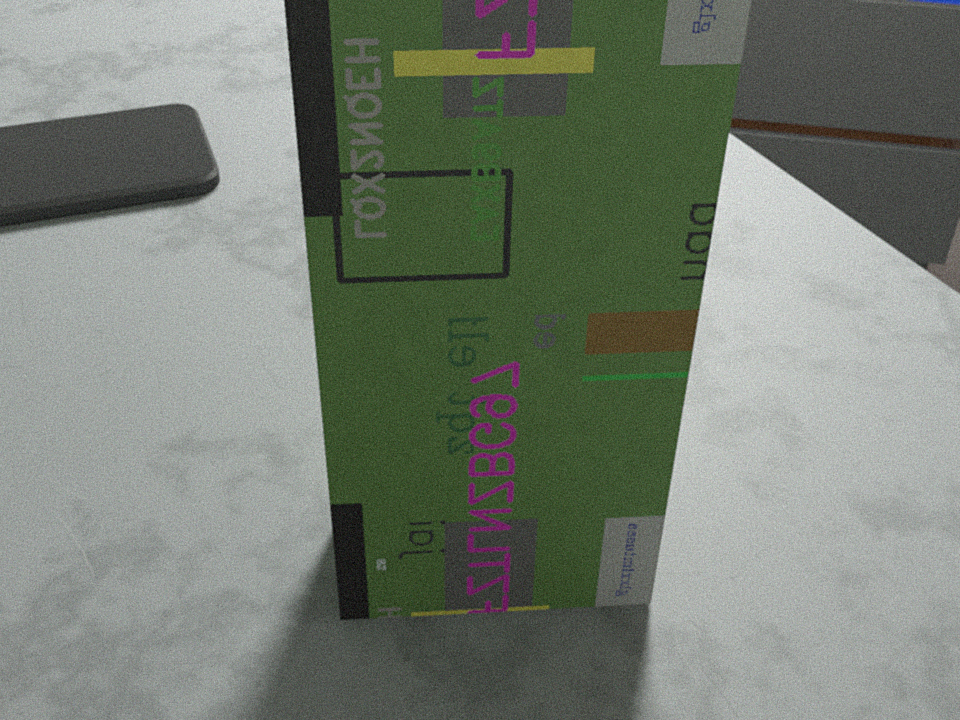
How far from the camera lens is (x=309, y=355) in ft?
1.286

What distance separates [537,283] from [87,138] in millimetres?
318

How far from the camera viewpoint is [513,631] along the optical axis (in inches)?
11.91

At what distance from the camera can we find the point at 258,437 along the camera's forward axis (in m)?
0.359

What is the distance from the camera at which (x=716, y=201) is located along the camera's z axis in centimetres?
23.2

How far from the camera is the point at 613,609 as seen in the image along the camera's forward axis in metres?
0.309

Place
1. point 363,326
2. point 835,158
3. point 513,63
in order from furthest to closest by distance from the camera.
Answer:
point 835,158 > point 363,326 > point 513,63

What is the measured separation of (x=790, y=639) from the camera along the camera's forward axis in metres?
0.302

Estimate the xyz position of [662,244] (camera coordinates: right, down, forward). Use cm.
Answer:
(3.7, -2.4, 23.8)

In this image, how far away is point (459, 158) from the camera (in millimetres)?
222

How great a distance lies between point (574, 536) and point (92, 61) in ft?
1.321

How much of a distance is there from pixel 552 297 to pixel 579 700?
4.20 inches

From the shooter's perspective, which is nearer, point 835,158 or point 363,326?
point 363,326

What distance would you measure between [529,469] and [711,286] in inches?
7.01

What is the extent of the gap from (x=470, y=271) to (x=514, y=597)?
0.104 m

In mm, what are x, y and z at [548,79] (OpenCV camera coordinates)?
(13, -52, 213)

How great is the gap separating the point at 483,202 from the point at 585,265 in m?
0.027

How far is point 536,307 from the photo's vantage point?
24.5 centimetres

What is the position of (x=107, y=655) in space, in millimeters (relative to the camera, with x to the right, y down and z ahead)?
(-95, 75, 295)

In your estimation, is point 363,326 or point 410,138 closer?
point 410,138

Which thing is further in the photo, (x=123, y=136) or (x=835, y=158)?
(x=835, y=158)

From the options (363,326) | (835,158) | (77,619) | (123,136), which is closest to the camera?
(363,326)

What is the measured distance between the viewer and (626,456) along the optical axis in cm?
27.5
